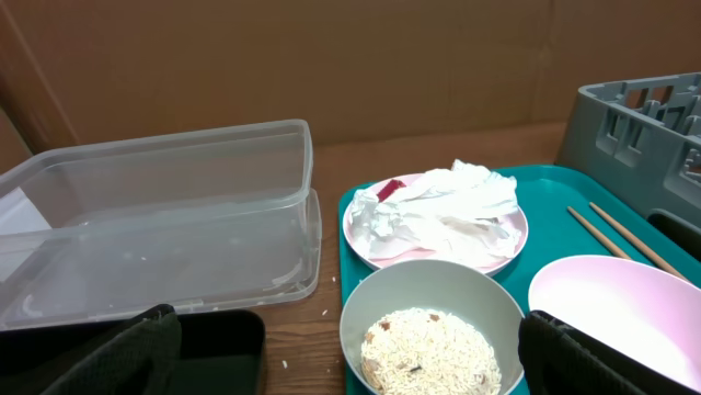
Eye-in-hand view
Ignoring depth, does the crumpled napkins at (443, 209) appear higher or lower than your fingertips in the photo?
Higher.
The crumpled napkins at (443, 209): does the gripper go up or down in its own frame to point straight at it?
Down.
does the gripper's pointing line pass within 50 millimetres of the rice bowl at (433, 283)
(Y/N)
N.
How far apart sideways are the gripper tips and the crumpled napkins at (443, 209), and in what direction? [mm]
93 millimetres right.
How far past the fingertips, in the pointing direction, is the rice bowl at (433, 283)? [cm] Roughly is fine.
15 centimetres.
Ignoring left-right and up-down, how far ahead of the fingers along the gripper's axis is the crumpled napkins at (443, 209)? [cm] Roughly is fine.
25 centimetres.
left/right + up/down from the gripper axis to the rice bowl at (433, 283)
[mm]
63 millimetres right, 108 millimetres down.
